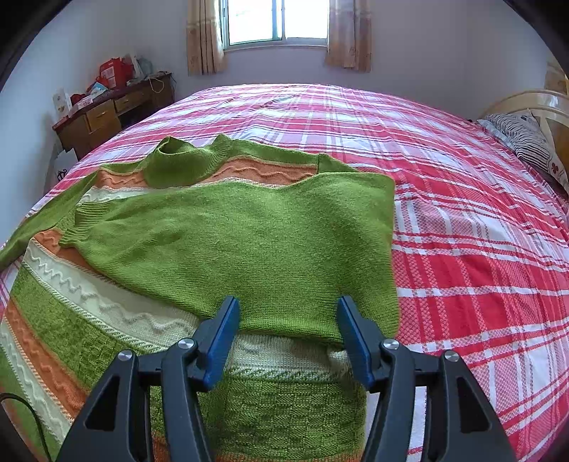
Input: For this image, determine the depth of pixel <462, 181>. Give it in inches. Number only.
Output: 9.0
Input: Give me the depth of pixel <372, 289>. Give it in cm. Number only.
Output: 11.6
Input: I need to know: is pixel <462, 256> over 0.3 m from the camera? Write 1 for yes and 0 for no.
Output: 0
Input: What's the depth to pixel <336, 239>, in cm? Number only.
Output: 14.2
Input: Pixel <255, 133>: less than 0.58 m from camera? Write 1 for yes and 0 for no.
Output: 1
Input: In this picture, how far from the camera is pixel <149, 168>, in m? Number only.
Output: 0.234
